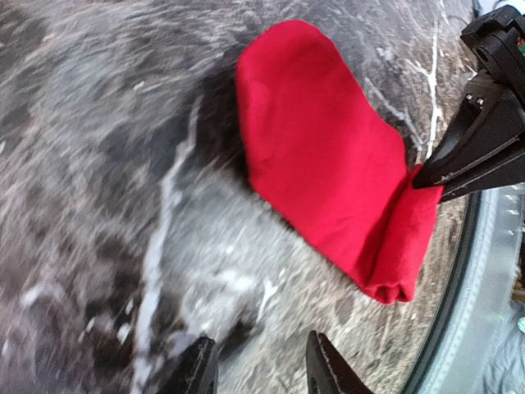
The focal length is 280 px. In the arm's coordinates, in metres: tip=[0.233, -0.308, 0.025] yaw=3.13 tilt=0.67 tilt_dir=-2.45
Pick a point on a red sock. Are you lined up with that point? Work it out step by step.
Red sock: at (326, 164)
Going straight down, the gripper lands at: (241, 329)
Offset right in the image ≈ 0.034 m
Offset up in the image ≈ 0.064 m
Image right, in the arm's axes = (cos(yaw), sin(yaw)) = (cos(3.13), sin(3.13)) = (-1.000, 0.012)
Image up, in the arm's axes = (-sin(yaw), cos(yaw)) = (-0.012, -1.000)
Move = offset right × image right + offset up × image up = 0.034 × (-1.000, 0.012) + 0.064 × (-0.012, -1.000) = (-0.035, -0.064) m
Target = tip + move = (0.233, -0.308) + (-0.035, -0.064) = (0.198, -0.372) m
Distance to move = √((-0.035)² + (-0.064)²) = 0.073 m
Lined up (within 0.02 m)? 0.073 ≥ 0.02, so no
